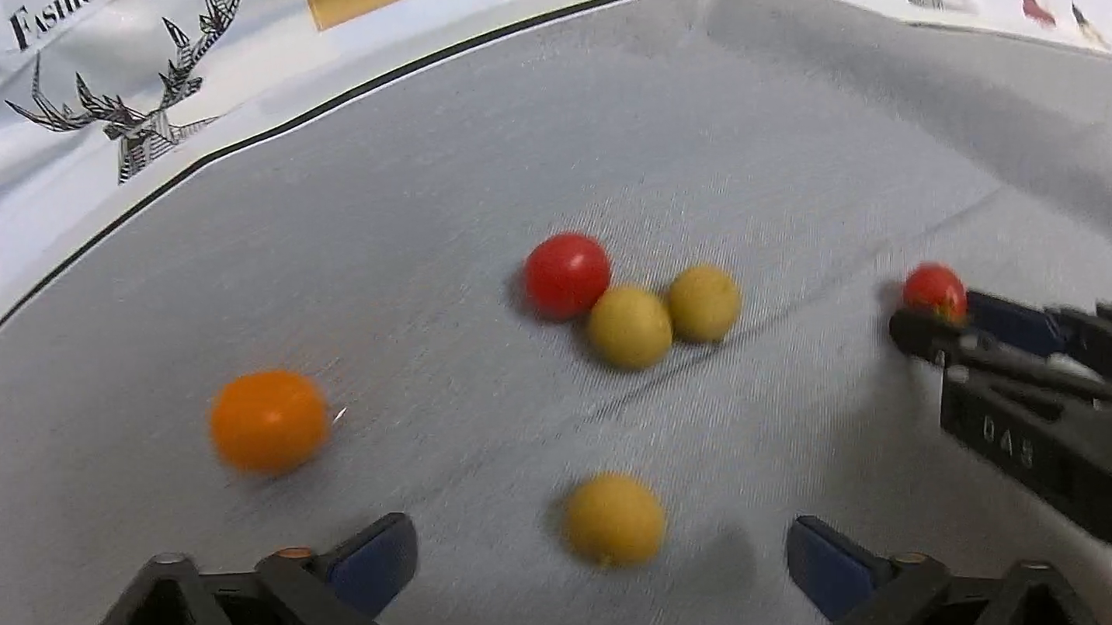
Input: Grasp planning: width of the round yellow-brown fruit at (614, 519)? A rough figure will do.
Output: 3 cm.
